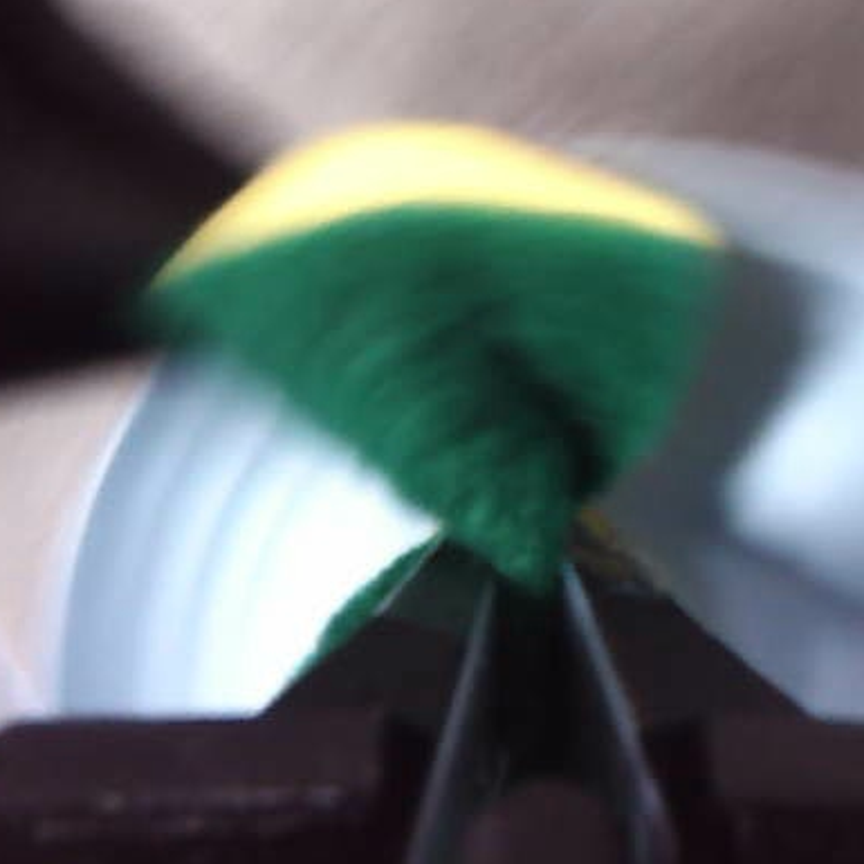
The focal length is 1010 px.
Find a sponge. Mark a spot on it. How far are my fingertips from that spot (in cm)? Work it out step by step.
Where the fingertips would meet: at (526, 522), depth: about 13.4 cm
Sponge: at (472, 301), depth: about 13.2 cm
Ahead = object depth - fingertip depth = 13.2 - 13.4 = -0.2 cm
Right of the fingertips: about -0.7 cm
Down from the fingertips: about -2.9 cm
Distance = sqrt(ahead^2 + right^2 + down^2) = sqrt((-0.2)^2 + (-0.7)^2 + (-2.9)^2) = 3.0 cm
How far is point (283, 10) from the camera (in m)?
0.353
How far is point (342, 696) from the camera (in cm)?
8.2
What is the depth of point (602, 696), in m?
0.085
